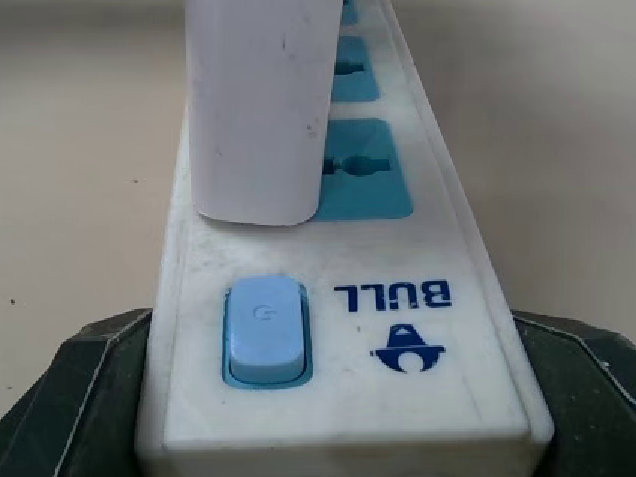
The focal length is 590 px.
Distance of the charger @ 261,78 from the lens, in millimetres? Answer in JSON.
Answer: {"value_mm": 86}
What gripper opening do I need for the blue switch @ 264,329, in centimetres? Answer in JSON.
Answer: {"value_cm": 1.2}
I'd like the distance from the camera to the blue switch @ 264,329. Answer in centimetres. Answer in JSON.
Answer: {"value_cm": 8.3}
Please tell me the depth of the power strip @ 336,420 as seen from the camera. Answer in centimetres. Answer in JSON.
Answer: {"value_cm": 7.6}
